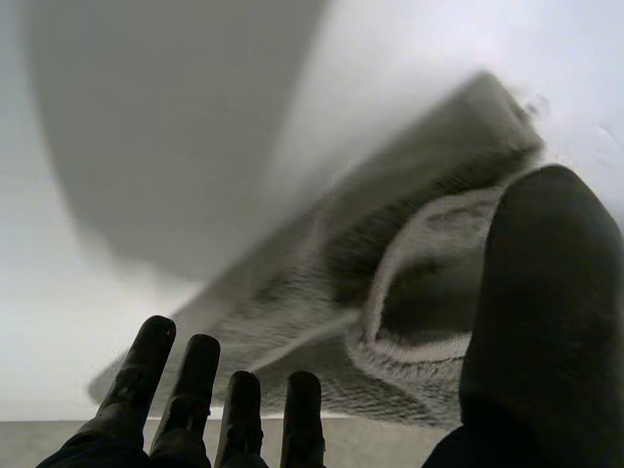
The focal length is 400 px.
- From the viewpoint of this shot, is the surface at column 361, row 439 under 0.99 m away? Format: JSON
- {"answer": true}
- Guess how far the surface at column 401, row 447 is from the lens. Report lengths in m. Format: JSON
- {"answer_m": 0.685}
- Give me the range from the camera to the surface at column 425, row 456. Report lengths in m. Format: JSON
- {"answer_m": 0.692}
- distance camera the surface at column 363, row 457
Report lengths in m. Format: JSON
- {"answer_m": 0.653}
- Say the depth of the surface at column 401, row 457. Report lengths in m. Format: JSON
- {"answer_m": 0.676}
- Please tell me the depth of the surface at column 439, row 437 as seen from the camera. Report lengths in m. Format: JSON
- {"answer_m": 0.719}
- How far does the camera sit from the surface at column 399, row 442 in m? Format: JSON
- {"answer_m": 0.689}
